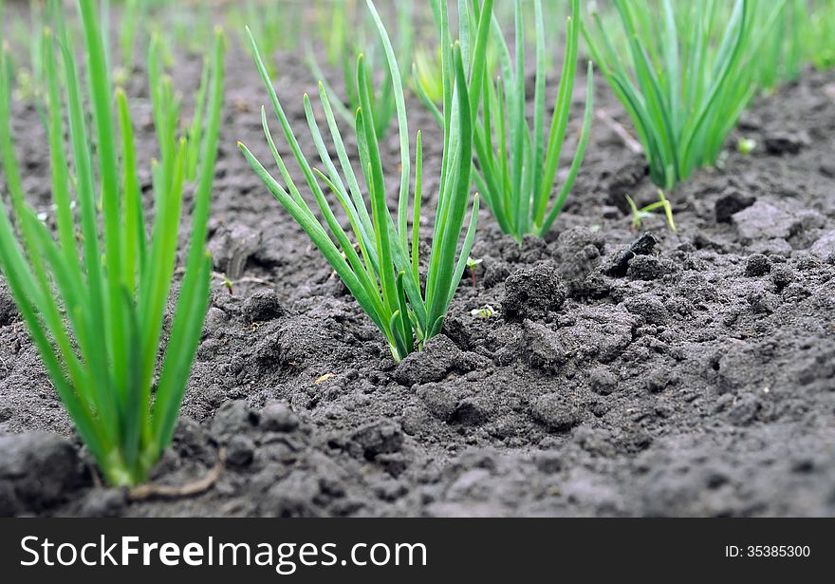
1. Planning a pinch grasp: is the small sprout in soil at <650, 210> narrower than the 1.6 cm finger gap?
No.
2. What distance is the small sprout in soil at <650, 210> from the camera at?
Roughly 114.5 cm.
